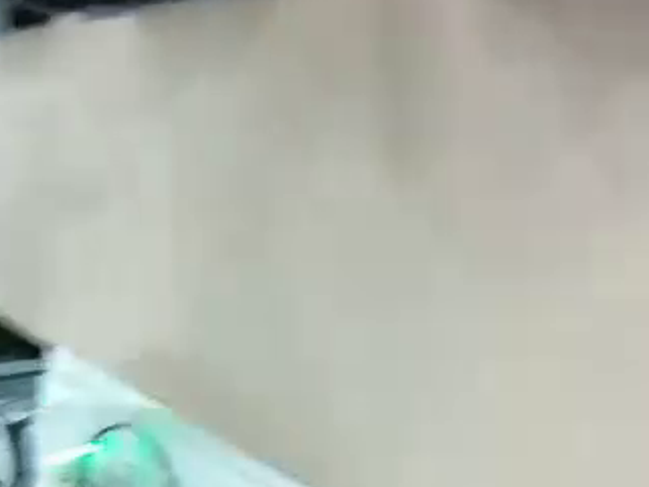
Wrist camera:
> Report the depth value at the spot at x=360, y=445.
51.4 centimetres.
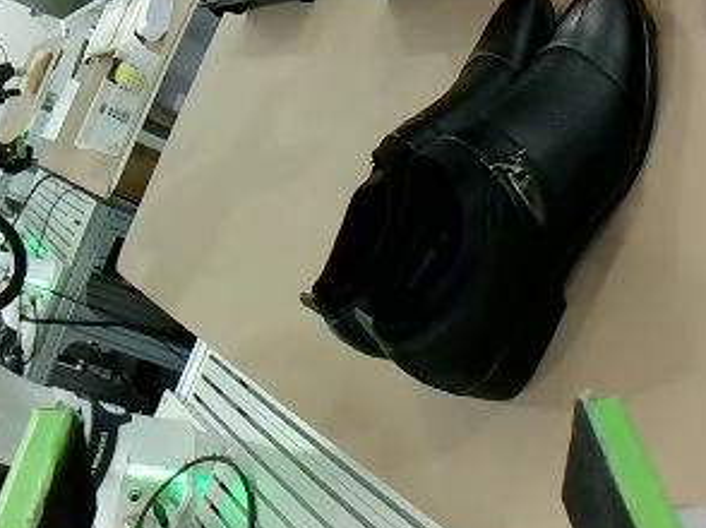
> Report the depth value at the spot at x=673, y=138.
46.6 centimetres.
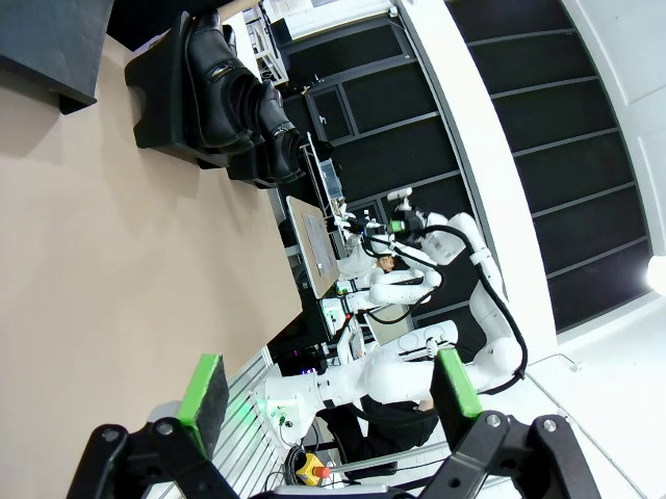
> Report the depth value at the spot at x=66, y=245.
32.1 centimetres.
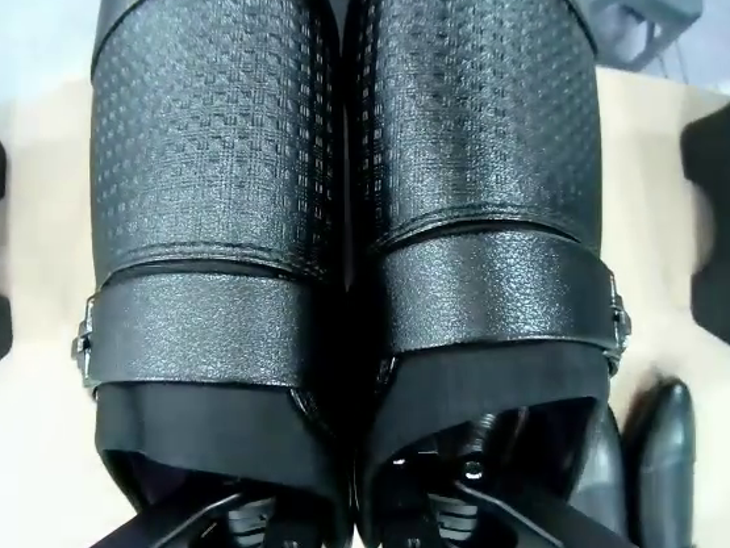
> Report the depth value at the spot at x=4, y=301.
28.9 centimetres.
